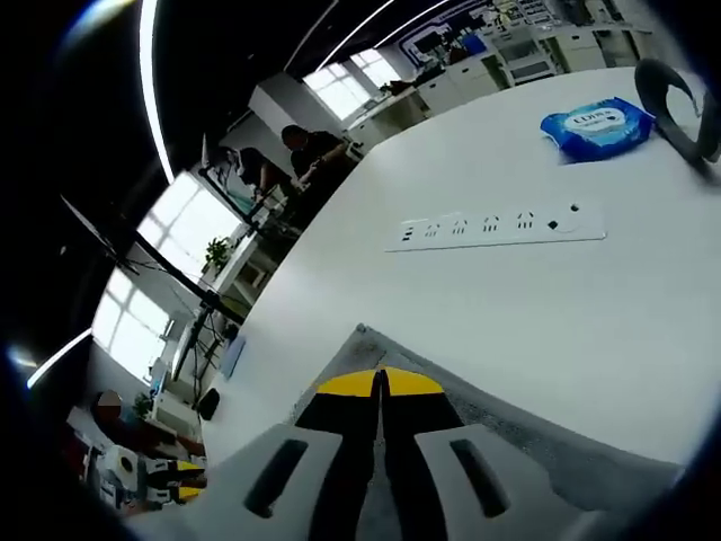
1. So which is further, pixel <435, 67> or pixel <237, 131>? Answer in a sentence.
Pixel <237, 131> lies farther out.
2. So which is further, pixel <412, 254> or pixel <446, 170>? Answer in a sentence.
Pixel <446, 170> lies farther out.
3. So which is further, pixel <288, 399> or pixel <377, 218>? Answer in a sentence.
Pixel <377, 218> lies farther out.
